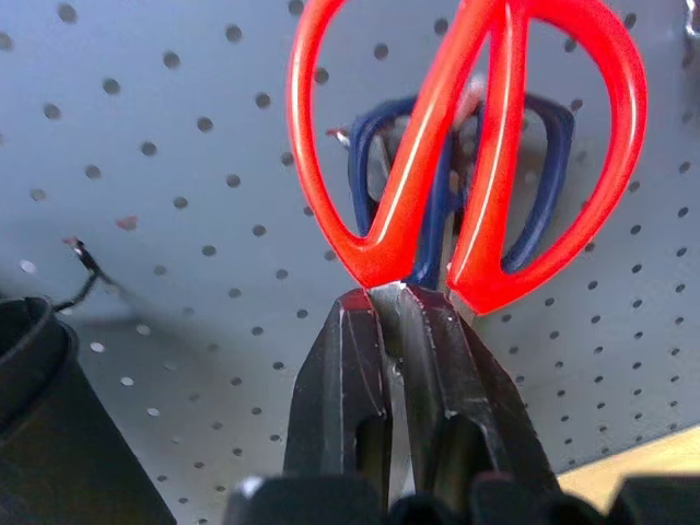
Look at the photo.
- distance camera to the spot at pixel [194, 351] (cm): 22
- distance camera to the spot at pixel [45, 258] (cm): 19
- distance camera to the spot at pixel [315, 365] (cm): 8
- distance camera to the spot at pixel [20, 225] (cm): 18
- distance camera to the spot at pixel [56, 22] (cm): 15
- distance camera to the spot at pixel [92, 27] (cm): 15
